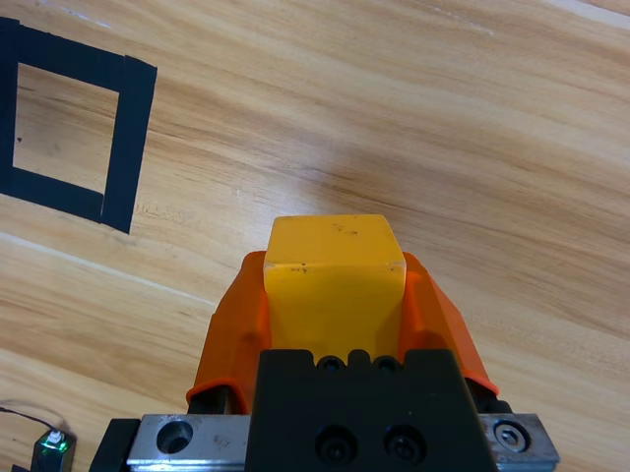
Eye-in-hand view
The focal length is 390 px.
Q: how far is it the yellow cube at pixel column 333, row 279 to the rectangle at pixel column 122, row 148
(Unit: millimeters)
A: I get 177mm.
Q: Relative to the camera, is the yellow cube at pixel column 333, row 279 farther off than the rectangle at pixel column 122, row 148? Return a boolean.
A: False
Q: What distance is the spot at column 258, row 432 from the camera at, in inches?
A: Around 2.7in.
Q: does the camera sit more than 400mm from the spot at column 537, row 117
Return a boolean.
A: False
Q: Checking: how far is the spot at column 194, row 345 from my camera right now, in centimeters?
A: The camera is 26.3cm from the spot at column 194, row 345.
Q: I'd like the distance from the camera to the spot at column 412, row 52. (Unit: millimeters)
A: 199mm.
